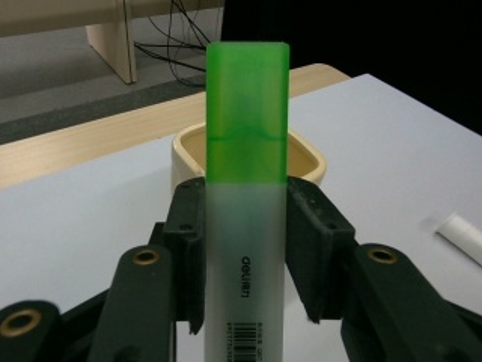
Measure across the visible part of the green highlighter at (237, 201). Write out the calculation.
Real size ~ 2.1 cm
Endpoints: (207, 201), (286, 202)
Size in pixels = sqrt((286 - 207)**2 + (202 - 201)**2) = 79 px
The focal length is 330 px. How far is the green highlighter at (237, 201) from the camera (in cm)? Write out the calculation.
Depth = focal length * real size / size in pixels = 330 * 2.1 / 79 = 8.8 cm
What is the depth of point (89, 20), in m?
1.455
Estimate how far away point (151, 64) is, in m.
1.959
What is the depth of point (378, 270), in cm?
6.2
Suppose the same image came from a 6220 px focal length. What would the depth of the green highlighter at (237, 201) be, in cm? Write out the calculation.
Depth = focal length * real size / size in pixels = 6220 * 2.1 / 79 = 165.3 cm
